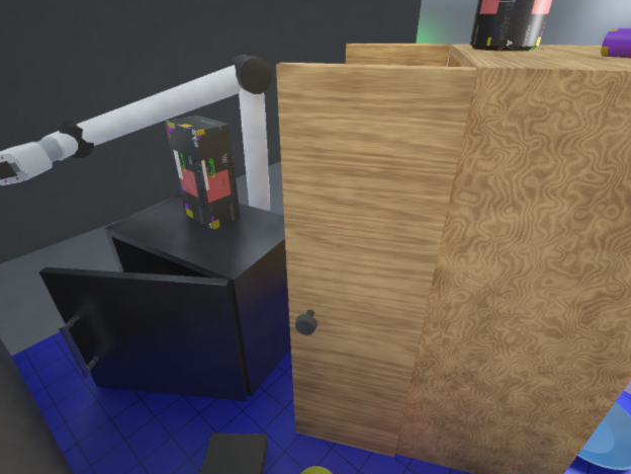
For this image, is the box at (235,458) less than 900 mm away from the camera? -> yep
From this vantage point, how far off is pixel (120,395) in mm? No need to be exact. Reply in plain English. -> Close to 669 mm.
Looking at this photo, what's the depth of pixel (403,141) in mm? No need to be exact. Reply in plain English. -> It's about 318 mm away.
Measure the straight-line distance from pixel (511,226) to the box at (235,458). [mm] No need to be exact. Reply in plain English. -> 505 mm
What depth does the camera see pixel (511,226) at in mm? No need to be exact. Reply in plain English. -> The camera is 340 mm from pixel (511,226).
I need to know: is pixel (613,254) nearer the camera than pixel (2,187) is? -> yep
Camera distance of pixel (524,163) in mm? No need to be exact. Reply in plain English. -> Approximately 309 mm.
